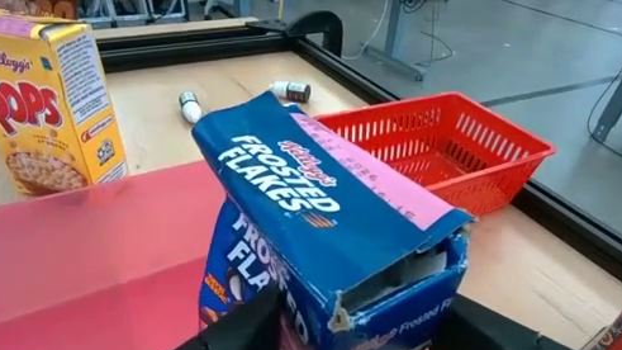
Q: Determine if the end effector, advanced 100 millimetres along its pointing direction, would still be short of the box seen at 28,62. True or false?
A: true
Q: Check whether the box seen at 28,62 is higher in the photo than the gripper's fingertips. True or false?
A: True.
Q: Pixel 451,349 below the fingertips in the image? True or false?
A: True.
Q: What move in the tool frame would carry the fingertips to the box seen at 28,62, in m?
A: It's 0.18 metres left, 0.06 metres up and 0.17 metres forward.
